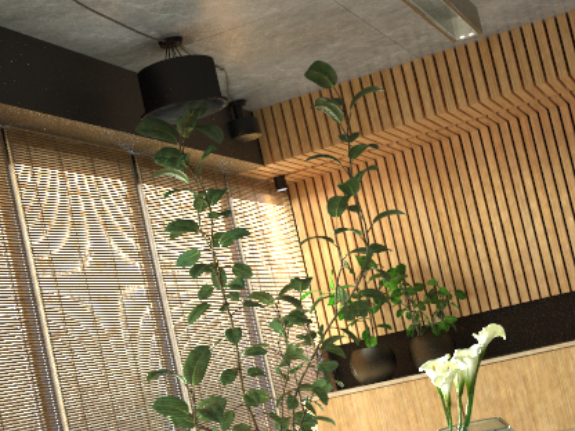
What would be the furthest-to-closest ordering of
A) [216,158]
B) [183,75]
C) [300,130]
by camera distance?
1. [300,130]
2. [216,158]
3. [183,75]

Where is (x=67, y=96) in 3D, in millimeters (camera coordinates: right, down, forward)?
(-1199, -647, 6667)

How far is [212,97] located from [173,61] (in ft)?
0.96

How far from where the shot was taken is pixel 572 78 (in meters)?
8.87

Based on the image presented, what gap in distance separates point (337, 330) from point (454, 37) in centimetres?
459

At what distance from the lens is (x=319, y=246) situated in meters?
10.4

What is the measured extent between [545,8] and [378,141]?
1.67m

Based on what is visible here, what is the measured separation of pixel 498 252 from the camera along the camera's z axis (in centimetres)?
1001

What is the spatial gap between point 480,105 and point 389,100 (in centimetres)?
65

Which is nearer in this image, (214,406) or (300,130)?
(214,406)

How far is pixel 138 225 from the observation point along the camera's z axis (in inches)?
301

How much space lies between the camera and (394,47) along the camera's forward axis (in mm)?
8479

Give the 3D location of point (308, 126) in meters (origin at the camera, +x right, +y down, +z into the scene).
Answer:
(0.16, -0.66, 9.20)

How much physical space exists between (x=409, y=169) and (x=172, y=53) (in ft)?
11.3

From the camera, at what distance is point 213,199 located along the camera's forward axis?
7.26 m

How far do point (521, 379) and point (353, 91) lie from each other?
247 cm

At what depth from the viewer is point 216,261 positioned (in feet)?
25.1

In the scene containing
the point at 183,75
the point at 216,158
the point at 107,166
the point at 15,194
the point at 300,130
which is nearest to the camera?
the point at 15,194

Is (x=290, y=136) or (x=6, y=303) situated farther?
(x=290, y=136)

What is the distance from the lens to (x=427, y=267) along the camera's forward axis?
32.8ft

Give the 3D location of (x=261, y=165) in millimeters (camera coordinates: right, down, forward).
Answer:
(-196, -378, 9295)

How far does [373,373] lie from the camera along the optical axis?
31.6 ft
